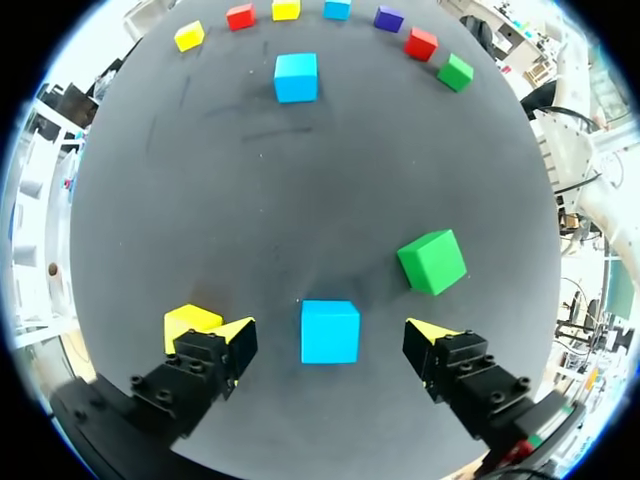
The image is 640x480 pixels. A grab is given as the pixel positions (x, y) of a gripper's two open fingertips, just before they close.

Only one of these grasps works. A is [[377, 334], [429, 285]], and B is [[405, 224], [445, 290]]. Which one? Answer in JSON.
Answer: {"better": "B", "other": "finger_hits_object"}

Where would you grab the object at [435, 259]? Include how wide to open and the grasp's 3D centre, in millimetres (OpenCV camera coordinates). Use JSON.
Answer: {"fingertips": [[404, 218], [442, 298]], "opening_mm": 64, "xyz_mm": [65, 11, 131]}

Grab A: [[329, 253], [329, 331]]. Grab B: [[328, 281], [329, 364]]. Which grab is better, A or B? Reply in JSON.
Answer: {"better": "B", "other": "finger_hits_object"}

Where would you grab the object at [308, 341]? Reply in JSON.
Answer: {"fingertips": [[285, 324], [365, 324]]}

